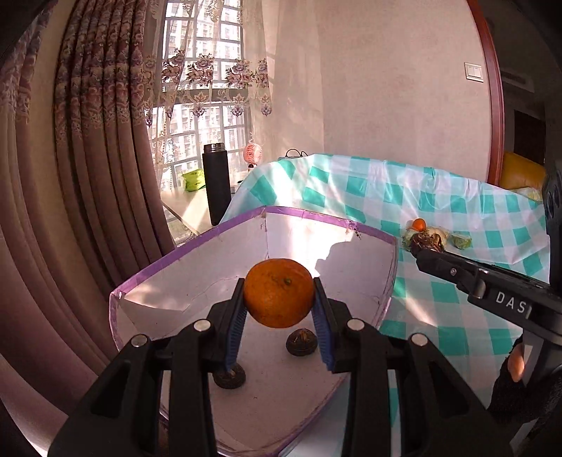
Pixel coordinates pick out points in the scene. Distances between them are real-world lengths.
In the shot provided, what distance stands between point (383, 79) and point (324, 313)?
1181mm

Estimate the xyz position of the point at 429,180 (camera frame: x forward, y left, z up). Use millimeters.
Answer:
(508, -430, 145)

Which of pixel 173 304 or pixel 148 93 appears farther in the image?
pixel 148 93

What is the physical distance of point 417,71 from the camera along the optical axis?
65.3 centimetres

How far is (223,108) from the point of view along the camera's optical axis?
3.398 feet

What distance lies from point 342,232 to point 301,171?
0.262 m

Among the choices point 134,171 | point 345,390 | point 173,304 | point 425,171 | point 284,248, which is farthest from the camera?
point 134,171

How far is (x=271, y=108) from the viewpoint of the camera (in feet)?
3.626

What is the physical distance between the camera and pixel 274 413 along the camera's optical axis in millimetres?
178

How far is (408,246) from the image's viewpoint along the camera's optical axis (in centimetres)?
42.0

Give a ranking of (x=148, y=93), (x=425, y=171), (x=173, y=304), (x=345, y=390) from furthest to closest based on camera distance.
(x=148, y=93), (x=425, y=171), (x=173, y=304), (x=345, y=390)

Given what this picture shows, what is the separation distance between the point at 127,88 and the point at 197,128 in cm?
53.5

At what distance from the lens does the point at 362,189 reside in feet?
1.918

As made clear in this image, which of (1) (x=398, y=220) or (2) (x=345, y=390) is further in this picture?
(1) (x=398, y=220)

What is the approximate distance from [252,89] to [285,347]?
1251 millimetres

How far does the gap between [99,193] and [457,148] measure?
4.667 feet

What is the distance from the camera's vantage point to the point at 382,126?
92.1 cm

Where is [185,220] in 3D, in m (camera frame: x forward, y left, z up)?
(0.622, 0.292, 0.030)

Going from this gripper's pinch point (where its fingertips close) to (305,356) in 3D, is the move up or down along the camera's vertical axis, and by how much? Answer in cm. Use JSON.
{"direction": "down", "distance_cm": 12.9}

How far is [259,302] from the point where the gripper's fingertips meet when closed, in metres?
0.034

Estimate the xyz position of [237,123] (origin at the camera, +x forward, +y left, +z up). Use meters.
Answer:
(1.149, 0.256, 0.628)

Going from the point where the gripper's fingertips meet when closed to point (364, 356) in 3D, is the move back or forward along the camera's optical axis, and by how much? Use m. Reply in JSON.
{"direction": "back", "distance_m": 0.073}

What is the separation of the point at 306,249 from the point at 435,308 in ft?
0.852

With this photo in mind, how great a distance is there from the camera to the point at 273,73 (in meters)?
1.003

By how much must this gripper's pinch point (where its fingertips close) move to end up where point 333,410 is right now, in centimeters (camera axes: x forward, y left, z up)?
(4.4, -5.9, -16.5)

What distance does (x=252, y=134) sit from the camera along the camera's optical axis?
4.191 ft
